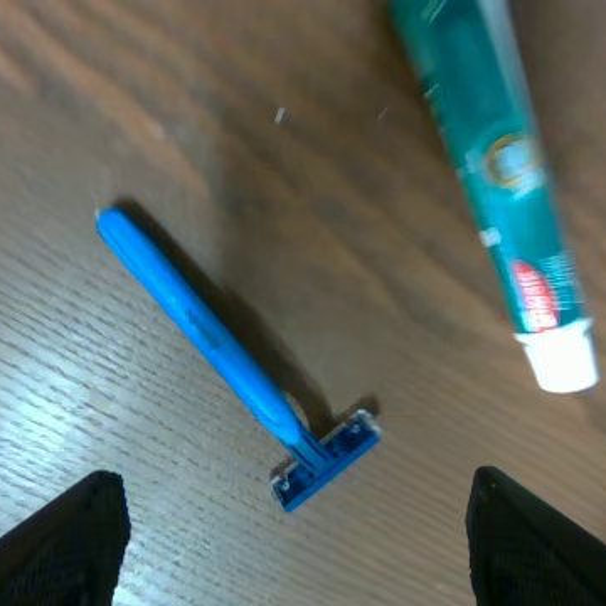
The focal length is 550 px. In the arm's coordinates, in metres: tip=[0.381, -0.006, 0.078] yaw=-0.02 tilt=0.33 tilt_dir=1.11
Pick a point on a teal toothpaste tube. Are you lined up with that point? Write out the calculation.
Teal toothpaste tube: pixel (457, 34)
Going straight down, the gripper lands at: (246, 375)
Gap right in the picture ≈ 0.062 m
Gap up in the picture ≈ 0.102 m
Picture right, in the arm's axes = (cos(yaw), sin(yaw)) = (cos(-0.02), sin(-0.02)) = (1.000, -0.020)
Picture up, in the arm's axes = (-sin(yaw), cos(yaw)) = (0.020, 1.000)
Move = gap right × picture right + gap up × picture up = 0.062 × (1.000, -0.020) + 0.102 × (0.020, 1.000) = (0.064, 0.101) m
New position = tip + move = (0.381, -0.006) + (0.064, 0.101) = (0.445, 0.095) m
Distance to move = √(0.064² + 0.101²) = 0.120 m
Lined up (within 0.02 m)? 0.120 ≥ 0.02, so no
